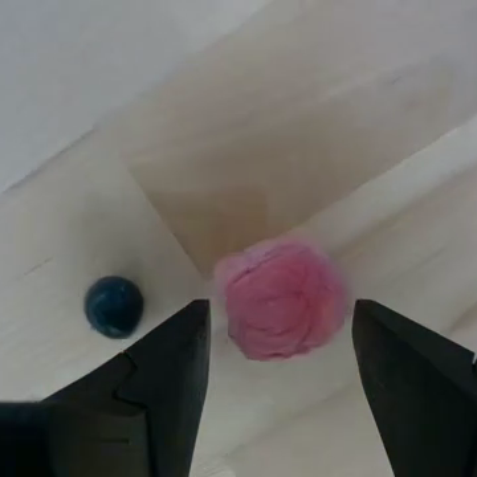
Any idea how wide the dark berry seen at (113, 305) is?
16 millimetres

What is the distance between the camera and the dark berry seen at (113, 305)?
113 millimetres

